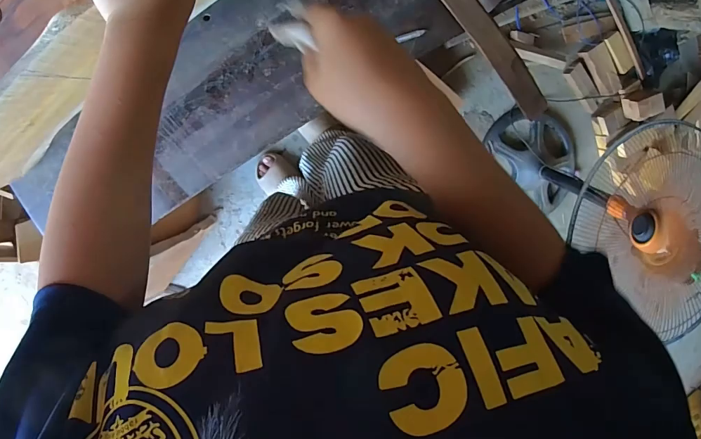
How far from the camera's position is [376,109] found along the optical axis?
27.2 cm

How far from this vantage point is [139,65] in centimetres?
24.1

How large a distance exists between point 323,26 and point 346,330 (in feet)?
0.67

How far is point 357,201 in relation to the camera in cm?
41.0

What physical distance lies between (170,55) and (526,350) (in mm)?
281

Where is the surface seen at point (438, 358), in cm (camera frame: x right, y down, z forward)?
(4.1, 6.1, 18.5)

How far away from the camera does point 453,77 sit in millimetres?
1290

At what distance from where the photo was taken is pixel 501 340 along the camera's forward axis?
19.2 cm

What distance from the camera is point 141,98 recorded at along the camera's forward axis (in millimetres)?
247

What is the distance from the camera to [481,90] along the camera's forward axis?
134.5 cm

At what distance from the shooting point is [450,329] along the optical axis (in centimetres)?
19.4

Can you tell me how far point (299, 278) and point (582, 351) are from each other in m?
0.17

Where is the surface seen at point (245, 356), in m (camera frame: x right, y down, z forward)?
(-0.046, 0.062, 0.184)

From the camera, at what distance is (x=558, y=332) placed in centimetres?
20.8

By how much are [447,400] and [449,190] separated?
0.15 m

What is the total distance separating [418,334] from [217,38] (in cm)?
48.0

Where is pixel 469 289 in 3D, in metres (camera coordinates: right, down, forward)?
(0.061, 0.034, 0.212)
